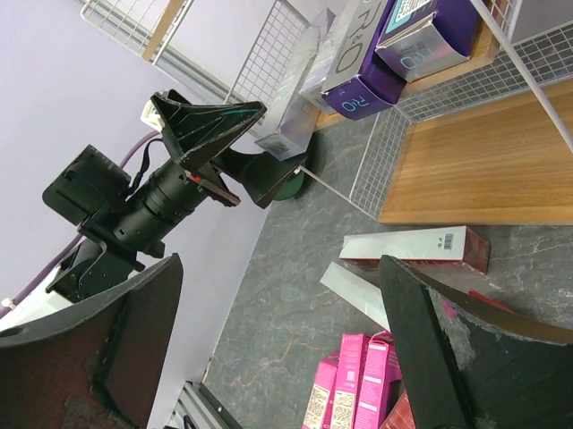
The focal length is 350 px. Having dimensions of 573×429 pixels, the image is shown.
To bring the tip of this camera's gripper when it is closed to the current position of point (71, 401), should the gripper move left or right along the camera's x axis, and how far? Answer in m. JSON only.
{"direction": "left", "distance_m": 0.042}

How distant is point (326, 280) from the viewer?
0.53 meters

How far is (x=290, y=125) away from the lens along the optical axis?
1.127 feet

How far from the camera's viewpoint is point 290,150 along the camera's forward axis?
36.0cm

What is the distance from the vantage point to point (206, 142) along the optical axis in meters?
0.30

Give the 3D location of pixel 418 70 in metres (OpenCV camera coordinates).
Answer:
(0.089, -0.097, 0.232)

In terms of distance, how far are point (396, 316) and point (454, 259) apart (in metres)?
0.29

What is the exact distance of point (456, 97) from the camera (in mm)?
531

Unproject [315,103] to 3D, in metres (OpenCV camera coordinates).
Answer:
(0.029, -0.106, 0.330)

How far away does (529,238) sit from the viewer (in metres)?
0.38

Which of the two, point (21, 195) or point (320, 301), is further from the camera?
point (21, 195)

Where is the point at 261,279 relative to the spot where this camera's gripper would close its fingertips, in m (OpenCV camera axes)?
(-0.051, 0.127, 0.659)

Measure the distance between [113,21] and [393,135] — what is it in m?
0.68

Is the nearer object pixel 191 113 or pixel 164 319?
pixel 164 319

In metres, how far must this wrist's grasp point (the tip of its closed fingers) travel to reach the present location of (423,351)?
0.07

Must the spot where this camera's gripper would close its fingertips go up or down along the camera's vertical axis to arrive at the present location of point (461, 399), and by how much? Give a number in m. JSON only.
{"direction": "down", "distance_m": 0.023}

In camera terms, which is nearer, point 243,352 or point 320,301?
point 320,301

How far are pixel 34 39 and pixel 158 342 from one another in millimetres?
879

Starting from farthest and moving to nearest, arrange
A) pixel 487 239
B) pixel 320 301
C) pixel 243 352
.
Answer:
pixel 243 352
pixel 320 301
pixel 487 239

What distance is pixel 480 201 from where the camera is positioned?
43.7 cm

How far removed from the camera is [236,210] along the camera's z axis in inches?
37.76

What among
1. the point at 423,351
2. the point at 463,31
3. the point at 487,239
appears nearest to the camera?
the point at 423,351

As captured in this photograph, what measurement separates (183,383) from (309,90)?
82.9 centimetres

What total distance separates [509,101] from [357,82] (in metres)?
0.35

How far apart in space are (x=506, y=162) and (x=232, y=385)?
0.63 metres

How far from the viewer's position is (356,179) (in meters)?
0.54

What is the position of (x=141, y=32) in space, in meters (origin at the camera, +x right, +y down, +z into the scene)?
(-0.336, -0.431, 0.815)
